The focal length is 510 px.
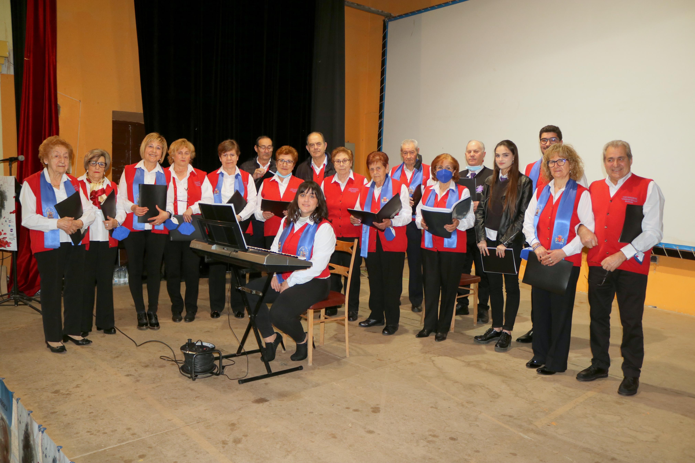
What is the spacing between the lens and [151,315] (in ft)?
14.2

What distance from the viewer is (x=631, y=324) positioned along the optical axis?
3145 mm

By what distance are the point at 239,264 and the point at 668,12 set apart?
504 cm

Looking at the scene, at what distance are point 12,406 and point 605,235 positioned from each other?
360 centimetres

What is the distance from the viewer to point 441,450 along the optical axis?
2.46 meters

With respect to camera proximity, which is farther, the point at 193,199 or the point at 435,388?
the point at 193,199

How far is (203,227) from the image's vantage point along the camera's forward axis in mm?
3176

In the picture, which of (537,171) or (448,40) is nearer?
(537,171)

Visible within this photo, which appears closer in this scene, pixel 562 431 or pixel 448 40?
pixel 562 431

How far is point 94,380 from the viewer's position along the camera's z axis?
3174 mm

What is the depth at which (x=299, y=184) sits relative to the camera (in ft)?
14.1

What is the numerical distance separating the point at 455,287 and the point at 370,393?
1308 mm

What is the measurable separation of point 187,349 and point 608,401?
2.62 meters

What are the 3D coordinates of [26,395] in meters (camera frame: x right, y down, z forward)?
(-1.85, 0.95, 2.93)

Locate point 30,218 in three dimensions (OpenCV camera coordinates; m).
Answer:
(-2.14, -0.09, 3.44)

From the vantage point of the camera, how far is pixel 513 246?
12.9ft

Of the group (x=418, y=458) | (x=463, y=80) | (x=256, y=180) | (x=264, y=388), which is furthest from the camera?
(x=463, y=80)

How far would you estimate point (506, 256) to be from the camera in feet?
12.5

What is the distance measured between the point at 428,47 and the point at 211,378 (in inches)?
233

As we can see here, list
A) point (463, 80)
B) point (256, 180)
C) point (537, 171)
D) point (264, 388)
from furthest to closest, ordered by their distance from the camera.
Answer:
1. point (463, 80)
2. point (256, 180)
3. point (537, 171)
4. point (264, 388)

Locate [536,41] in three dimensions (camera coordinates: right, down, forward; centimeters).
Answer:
(230, -231, 618)

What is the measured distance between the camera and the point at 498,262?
12.7 feet

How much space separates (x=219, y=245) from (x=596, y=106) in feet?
15.3
